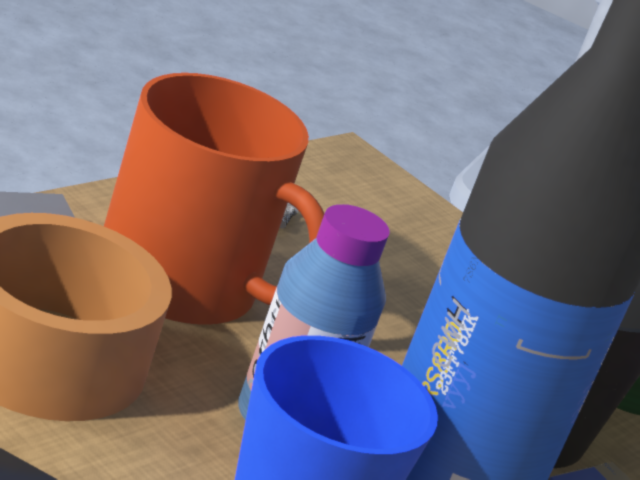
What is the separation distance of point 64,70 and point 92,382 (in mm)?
2112

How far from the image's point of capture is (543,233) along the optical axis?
0.65 meters

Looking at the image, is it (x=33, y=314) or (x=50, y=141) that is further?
(x=50, y=141)

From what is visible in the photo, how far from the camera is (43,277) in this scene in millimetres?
812

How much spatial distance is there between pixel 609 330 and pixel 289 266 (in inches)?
6.17

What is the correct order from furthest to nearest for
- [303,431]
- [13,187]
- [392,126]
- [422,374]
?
[392,126] → [13,187] → [422,374] → [303,431]

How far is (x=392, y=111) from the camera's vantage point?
3.06 m

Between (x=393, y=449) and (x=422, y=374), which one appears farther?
(x=422, y=374)

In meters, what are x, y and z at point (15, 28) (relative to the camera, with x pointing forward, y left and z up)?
(2.886, 0.513, 0.356)

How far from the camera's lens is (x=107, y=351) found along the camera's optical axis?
74.1 centimetres

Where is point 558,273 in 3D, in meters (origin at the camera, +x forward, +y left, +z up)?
(0.655, -0.091, -0.013)

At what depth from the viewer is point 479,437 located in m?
0.69

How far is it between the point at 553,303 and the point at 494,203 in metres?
0.04

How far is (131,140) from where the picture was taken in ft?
2.73

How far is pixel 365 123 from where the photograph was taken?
2.98 metres

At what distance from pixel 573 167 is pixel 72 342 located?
0.756 feet

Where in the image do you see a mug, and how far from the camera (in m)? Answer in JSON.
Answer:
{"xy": [210, 191], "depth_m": 0.812}

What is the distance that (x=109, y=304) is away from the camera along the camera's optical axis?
0.81 m
